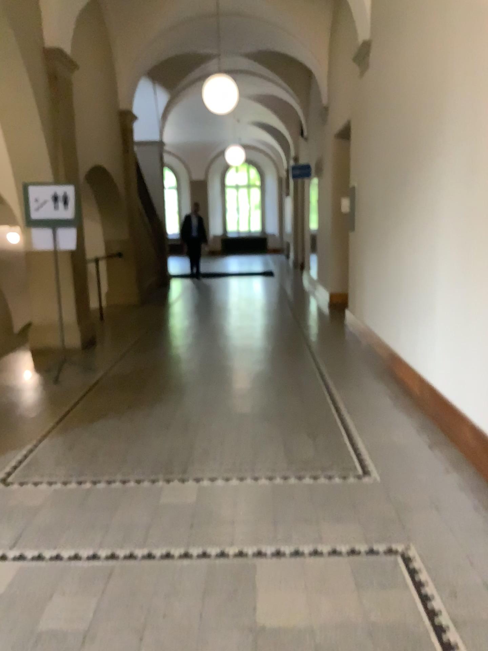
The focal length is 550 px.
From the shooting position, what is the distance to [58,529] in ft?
8.85

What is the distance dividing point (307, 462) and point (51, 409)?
222 cm

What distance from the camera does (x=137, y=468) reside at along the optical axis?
11.1 ft

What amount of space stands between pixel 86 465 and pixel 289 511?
4.43ft

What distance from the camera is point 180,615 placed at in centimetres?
208

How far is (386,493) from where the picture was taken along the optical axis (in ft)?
9.93

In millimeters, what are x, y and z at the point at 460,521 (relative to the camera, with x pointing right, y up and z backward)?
(1075, -1004, -2734)

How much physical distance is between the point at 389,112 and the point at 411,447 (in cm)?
301

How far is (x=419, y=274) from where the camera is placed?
165 inches

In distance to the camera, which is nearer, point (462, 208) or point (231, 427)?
point (462, 208)

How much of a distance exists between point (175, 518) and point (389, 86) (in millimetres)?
4129

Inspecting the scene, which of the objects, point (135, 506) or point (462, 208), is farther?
point (462, 208)

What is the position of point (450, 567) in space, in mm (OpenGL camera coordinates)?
(885, -1064, -2363)

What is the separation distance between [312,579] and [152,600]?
0.65 metres

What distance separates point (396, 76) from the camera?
4715 mm

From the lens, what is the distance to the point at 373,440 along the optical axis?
3777 millimetres

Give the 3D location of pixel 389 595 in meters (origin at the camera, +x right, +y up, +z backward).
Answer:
(0.58, -1.09, -2.18)

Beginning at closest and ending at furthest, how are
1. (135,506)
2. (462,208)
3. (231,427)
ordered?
(135,506) → (462,208) → (231,427)

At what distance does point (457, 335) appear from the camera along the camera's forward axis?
3.52m

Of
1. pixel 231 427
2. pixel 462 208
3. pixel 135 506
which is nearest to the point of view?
pixel 135 506

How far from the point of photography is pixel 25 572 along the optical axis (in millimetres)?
2354

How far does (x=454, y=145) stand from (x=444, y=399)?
164 centimetres
